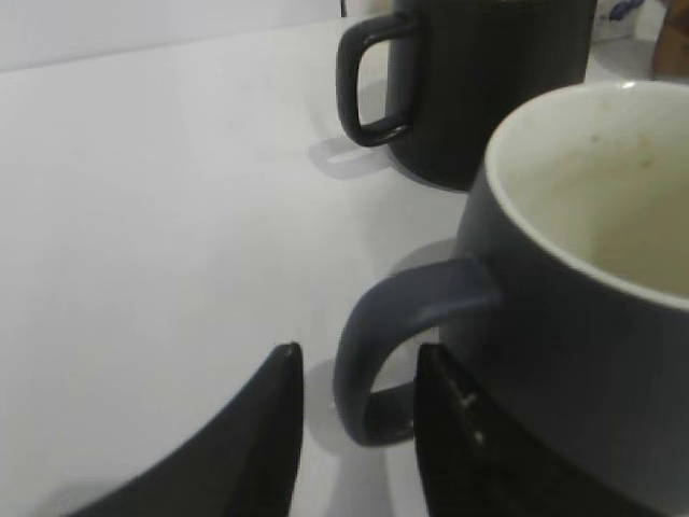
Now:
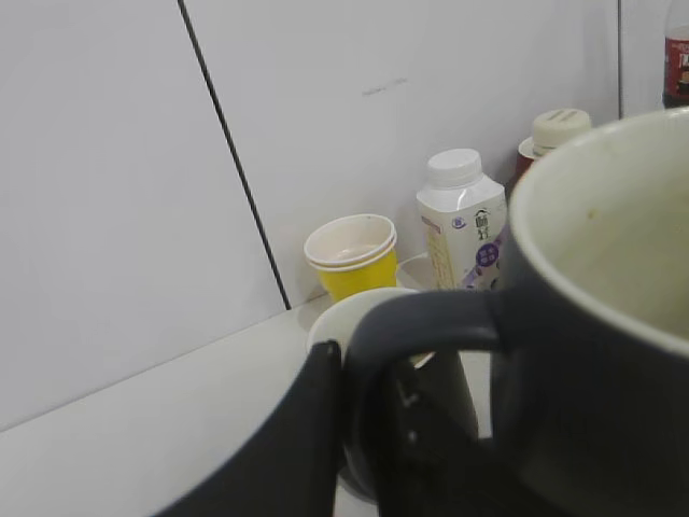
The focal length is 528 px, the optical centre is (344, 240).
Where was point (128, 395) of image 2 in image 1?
[143, 61]
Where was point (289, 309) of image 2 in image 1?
[343, 17]
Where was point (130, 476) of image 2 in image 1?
[141, 126]
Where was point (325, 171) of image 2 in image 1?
out of view
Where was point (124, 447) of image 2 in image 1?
[135, 102]
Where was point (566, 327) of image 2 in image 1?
on the gripper
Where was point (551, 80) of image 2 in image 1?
out of view
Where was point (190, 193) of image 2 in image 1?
out of view
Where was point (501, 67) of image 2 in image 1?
out of view
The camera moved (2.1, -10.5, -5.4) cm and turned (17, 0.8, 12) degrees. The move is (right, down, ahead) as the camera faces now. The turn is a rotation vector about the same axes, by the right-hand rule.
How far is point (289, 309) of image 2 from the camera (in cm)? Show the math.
In image 1: (343, 17)
Lens distortion: small
Corrected for the turn = (343, 17) rotated by (-17, -0.8, -12) degrees = (309, 190)
Shift in y = 190 − 309 = -119 px
Pixels from centre = 190 − 240 = -50 px
Depth = (focal length × move down − pixels from centre × move ahead) / shift = (528 × (-10.5) − (-50) × (-5.4)) / (-119) = (-5544 − 270) / (-119) = -5814 / (-119) = 48.9 cm
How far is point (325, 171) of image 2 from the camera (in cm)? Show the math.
In image 1: out of view, so can't triangulate
Depth ≈ 46.0 cm
